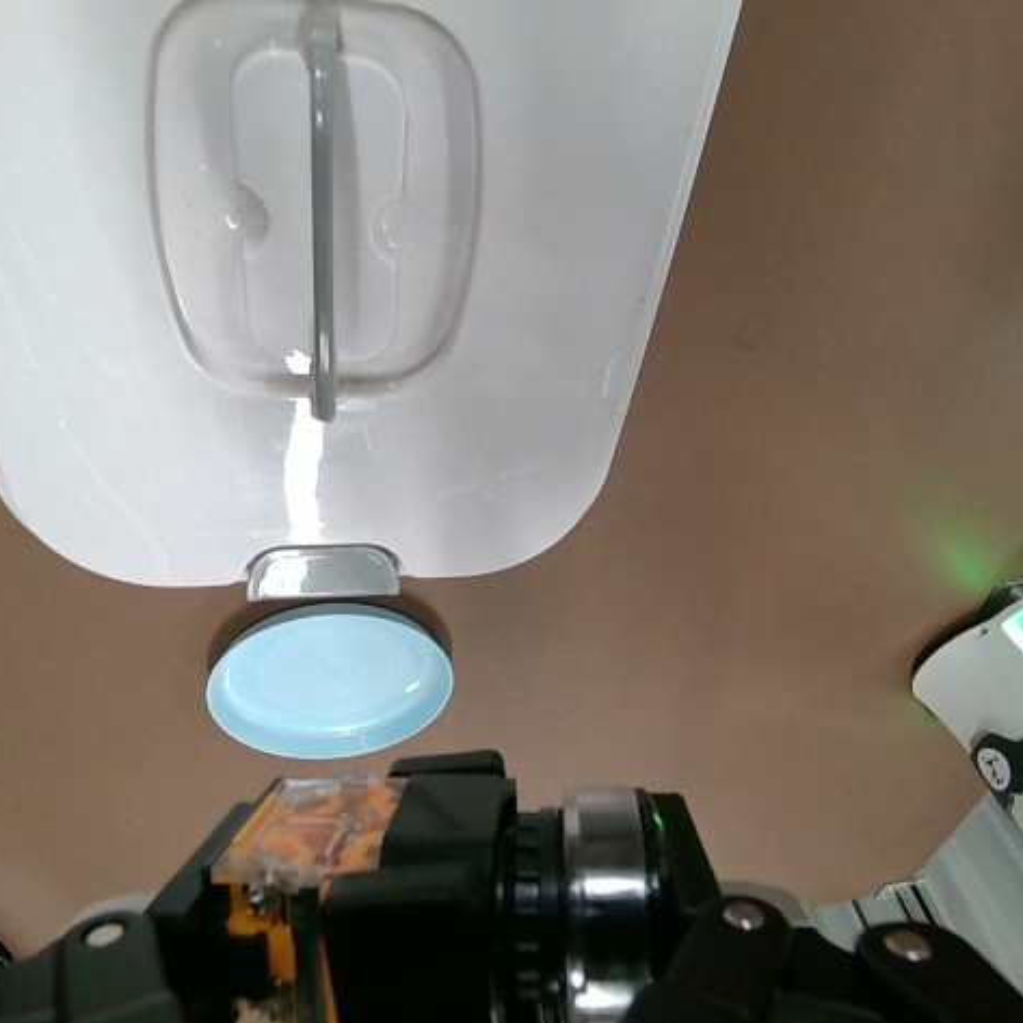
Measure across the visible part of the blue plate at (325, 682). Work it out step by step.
Physical size ≈ 18.1 cm
Edge pixels: (210, 681), (450, 681)
Size in pixels = 450 - 210 = 240 px
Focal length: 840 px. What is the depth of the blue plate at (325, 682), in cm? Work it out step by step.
Distance = focal length × physical size / size in pixels = 840 × 18.1 / 240 = 63.4 cm
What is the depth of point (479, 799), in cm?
13.2
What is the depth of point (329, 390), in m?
0.287
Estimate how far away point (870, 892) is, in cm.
127.6
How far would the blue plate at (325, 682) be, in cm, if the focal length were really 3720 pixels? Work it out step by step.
Distance = focal length × physical size / size in pixels = 3720 × 18.1 / 240 = 280.6 cm
